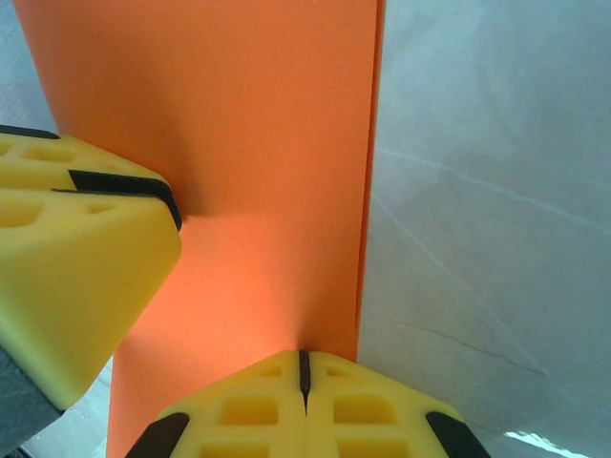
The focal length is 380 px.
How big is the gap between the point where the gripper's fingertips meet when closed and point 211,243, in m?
0.04

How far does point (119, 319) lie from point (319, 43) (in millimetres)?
62

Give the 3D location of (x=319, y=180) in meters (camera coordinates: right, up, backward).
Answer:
(0.003, 0.009, -0.070)

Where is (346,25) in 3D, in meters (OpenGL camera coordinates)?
(0.007, 0.032, -0.057)

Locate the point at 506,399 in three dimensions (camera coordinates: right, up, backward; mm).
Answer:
(37, -31, -67)

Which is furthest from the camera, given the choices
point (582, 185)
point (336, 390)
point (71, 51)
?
point (71, 51)

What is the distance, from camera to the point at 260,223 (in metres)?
0.08

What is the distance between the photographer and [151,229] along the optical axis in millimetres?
77

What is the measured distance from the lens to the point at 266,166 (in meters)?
0.07

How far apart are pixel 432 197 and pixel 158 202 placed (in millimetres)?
55

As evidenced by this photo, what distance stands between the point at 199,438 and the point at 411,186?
0.05 m

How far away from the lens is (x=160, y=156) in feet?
0.30

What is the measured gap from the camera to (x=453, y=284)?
6.4 centimetres

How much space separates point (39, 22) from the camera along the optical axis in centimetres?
9.6

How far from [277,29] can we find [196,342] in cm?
8.9

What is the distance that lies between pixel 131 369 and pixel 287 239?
0.347 feet

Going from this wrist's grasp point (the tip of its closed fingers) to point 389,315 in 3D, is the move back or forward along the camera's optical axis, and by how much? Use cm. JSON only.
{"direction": "back", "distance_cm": 1.8}

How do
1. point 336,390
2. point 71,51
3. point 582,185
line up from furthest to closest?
1. point 71,51
2. point 336,390
3. point 582,185

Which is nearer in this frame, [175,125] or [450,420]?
[450,420]

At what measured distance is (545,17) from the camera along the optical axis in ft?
0.15

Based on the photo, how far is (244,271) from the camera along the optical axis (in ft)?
0.29

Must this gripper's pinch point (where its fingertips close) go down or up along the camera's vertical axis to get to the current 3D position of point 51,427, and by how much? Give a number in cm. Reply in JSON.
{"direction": "down", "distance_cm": 11.5}

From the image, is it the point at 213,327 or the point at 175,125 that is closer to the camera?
the point at 175,125

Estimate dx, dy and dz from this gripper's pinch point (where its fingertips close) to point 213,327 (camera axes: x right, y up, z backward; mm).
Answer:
(-26, 8, -13)

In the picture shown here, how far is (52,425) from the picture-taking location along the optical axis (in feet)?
0.91

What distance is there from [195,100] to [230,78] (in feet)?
0.04

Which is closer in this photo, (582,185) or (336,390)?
(582,185)
